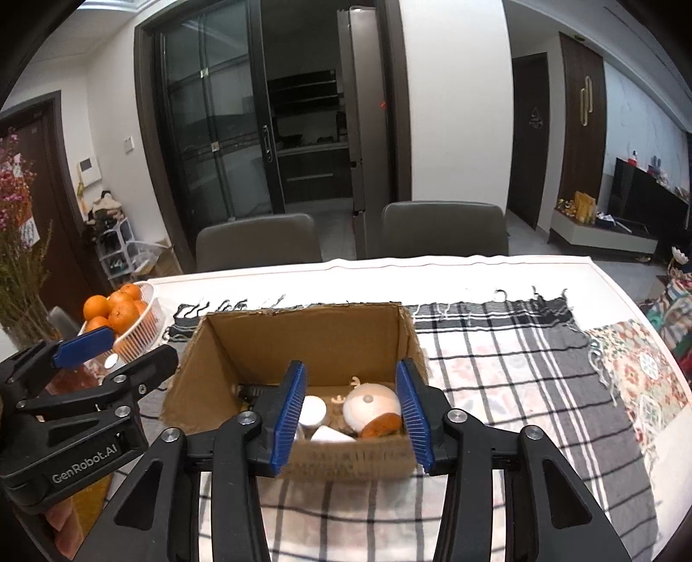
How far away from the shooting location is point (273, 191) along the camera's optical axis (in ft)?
4.66

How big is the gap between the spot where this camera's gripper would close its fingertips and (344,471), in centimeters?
15.3

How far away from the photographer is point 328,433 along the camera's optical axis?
28.0cm

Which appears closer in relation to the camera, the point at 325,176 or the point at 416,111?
the point at 416,111

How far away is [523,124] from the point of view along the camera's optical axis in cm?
218.7

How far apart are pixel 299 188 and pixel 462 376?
10.917 feet

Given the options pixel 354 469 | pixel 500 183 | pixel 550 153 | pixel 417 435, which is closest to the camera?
pixel 417 435

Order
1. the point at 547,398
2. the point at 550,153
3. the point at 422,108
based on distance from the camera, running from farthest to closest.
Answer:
the point at 550,153 → the point at 422,108 → the point at 547,398

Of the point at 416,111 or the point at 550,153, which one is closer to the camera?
the point at 416,111

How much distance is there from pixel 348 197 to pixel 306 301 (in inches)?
119.03

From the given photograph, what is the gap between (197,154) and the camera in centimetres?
126.1

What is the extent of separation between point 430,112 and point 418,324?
1.17 metres

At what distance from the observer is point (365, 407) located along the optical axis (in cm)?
29.1

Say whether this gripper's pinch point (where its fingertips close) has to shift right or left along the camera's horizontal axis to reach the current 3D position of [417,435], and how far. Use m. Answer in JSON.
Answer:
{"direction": "right", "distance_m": 0.023}

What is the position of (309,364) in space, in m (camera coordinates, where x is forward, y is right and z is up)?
(0.333, -0.052, -0.086)

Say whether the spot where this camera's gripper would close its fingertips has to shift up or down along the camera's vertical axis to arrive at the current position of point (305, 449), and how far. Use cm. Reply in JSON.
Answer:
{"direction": "down", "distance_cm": 7.5}

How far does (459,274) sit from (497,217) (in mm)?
253

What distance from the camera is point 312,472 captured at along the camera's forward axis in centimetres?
22.0

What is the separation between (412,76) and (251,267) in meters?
1.17

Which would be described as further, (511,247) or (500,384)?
(511,247)

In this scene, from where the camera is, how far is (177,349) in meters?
0.45

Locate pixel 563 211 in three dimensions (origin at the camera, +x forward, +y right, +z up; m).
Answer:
(1.867, 2.070, 0.839)

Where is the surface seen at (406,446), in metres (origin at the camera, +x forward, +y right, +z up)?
(0.168, 0.041, -0.108)

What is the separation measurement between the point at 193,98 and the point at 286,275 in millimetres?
1413

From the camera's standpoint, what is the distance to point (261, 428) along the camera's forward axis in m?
0.08

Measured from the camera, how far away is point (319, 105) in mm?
2756

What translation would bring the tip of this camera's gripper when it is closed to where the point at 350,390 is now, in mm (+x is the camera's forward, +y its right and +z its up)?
(219, 0, -90)
